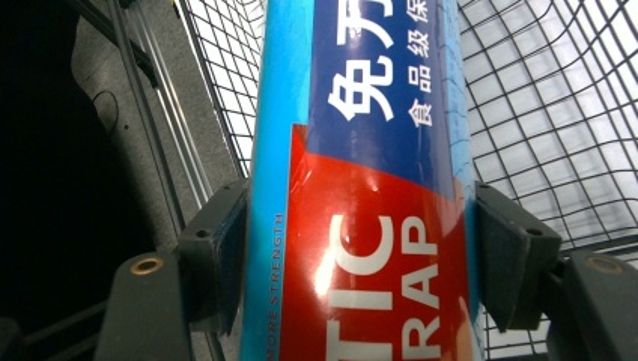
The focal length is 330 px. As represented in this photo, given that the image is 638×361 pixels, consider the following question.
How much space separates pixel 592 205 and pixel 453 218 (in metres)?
0.130

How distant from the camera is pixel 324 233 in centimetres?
6.7

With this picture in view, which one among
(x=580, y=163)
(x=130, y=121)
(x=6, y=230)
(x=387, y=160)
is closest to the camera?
(x=387, y=160)

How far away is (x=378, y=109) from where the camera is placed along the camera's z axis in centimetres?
7.1

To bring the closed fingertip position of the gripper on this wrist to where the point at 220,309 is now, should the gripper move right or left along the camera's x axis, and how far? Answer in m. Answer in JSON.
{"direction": "left", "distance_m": 0.032}

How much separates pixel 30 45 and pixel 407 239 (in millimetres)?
1539

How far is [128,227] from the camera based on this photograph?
1.189m

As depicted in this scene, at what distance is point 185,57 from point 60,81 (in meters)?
0.578

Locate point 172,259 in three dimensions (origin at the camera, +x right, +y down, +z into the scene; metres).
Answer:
(-0.031, 0.017, 0.069)

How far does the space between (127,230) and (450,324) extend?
4.384 ft

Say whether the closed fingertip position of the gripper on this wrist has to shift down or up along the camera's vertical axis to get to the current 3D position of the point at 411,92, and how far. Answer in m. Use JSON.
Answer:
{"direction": "up", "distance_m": 0.027}

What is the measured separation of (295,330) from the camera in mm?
64

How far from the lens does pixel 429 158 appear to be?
71 mm

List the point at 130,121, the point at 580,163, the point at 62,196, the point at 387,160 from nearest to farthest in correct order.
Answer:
the point at 387,160 → the point at 580,163 → the point at 62,196 → the point at 130,121

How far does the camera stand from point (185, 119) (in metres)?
1.117

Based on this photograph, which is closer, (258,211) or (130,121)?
(258,211)

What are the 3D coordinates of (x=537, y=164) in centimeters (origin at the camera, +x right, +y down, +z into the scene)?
(11.2, -0.8, 16.6)

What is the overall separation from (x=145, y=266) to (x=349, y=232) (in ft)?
0.142

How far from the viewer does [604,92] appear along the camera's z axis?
148 mm

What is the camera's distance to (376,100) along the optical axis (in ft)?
0.233

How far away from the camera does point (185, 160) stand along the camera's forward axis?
112.5cm

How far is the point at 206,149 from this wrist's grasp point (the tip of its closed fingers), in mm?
1049

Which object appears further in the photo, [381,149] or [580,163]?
[580,163]

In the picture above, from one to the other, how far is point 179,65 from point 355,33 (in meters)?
1.196

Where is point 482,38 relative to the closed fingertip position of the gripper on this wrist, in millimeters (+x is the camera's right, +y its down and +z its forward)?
(76, -83, 58)

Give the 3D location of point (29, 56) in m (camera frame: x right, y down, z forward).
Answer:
(-1.013, -0.435, 1.134)

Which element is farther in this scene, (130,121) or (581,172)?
(130,121)
